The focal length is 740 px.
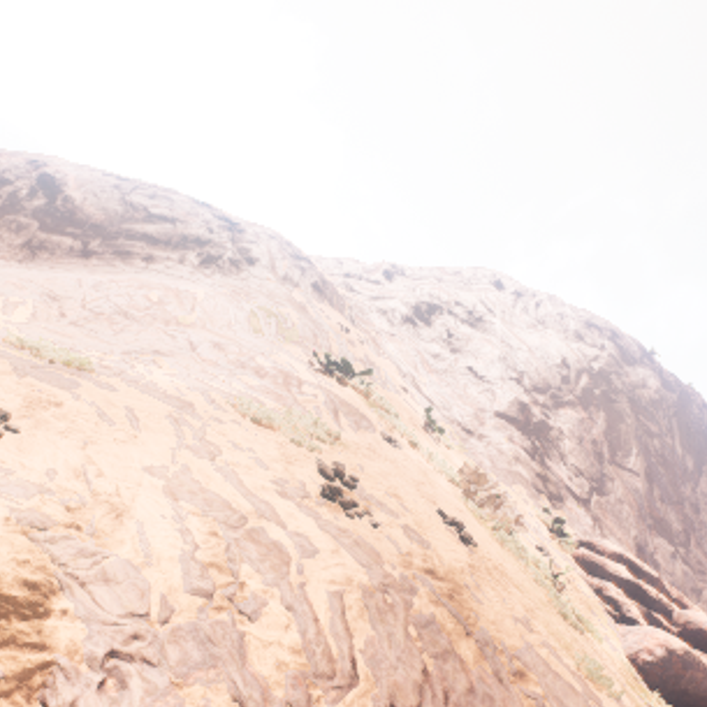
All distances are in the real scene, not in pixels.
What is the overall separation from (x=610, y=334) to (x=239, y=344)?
28.5 meters

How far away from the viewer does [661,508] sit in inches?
1260

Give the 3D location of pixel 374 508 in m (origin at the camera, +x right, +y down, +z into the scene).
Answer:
(0.26, 1.86, 8.54)

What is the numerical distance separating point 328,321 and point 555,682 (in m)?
14.7

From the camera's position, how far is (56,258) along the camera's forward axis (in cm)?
1988

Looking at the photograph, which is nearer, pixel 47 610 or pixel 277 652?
pixel 47 610

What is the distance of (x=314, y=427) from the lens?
10.5 metres

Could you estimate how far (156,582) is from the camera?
15.5 feet

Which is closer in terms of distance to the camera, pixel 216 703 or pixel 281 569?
pixel 216 703

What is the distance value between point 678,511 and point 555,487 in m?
12.8

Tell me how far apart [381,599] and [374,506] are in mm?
2250

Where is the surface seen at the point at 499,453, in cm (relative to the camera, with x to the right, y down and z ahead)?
(468, 327, 2322)

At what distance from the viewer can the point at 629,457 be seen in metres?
31.4

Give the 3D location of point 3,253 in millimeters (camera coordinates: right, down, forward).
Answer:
(-9199, -2449, 20647)

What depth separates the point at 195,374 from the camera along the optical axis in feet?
37.7

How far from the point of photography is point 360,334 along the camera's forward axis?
82.4 ft

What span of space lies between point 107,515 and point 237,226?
18.4m

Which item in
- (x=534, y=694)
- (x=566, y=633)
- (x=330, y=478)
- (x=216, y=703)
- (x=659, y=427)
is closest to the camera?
(x=216, y=703)

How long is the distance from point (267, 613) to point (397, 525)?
140 inches

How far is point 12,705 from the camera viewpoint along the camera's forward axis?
10.9ft

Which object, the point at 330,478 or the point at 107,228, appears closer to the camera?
the point at 330,478

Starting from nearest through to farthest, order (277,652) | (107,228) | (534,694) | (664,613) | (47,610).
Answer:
(47,610), (277,652), (534,694), (664,613), (107,228)

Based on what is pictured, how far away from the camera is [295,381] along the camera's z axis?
518 inches
